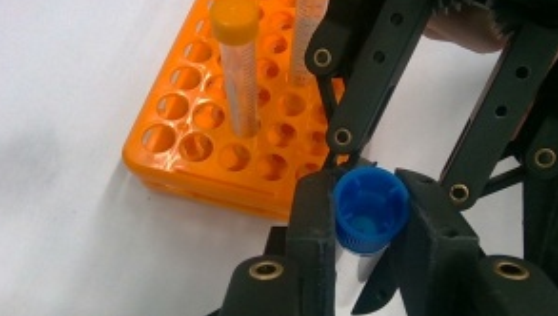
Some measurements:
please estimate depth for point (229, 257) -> Roughly 0.265 meters from the viewpoint.
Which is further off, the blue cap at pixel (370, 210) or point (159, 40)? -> Point (159, 40) is further away.
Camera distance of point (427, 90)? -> About 0.330 meters from the camera.
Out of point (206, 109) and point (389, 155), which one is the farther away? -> That's point (389, 155).
